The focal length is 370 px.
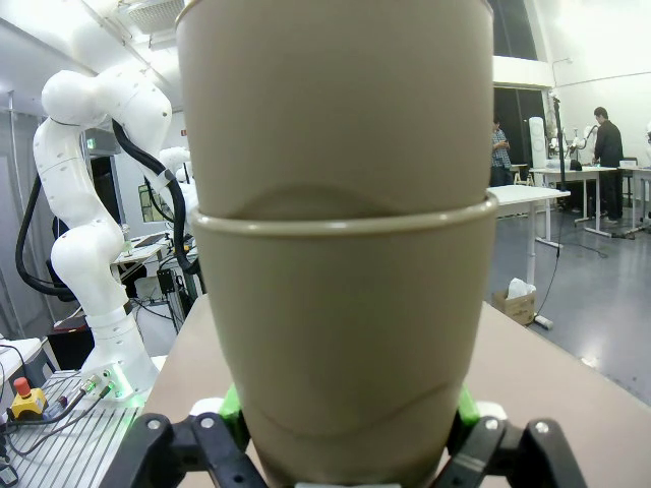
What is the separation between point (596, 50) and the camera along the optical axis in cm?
294.1

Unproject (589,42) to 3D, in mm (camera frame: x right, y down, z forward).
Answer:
(3204, -2503, 3001)

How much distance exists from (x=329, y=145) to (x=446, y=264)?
3.1cm

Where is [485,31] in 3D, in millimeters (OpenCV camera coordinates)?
(34, -46, 61)

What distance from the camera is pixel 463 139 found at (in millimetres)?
64

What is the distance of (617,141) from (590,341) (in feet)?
9.700

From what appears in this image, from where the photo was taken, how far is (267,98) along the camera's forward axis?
59mm

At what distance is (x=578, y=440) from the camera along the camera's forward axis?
244 mm

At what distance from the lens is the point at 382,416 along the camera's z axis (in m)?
0.079

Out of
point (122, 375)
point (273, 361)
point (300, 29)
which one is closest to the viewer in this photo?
point (300, 29)

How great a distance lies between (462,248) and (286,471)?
0.248 ft

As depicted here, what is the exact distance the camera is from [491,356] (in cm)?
42.1

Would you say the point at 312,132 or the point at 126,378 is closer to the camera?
the point at 312,132

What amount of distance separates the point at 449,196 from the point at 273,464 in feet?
0.280

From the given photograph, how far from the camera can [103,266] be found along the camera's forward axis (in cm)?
69.8

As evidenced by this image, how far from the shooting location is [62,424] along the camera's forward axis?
2.074ft

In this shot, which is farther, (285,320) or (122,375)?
(122,375)

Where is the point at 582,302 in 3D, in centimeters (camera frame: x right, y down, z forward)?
(175.2, 32.3, 201.8)

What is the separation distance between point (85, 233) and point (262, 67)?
78.4 cm

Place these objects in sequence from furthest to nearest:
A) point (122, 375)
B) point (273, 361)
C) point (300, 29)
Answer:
point (122, 375)
point (273, 361)
point (300, 29)

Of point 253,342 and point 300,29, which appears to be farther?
point 253,342

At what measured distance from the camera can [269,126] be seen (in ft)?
0.200
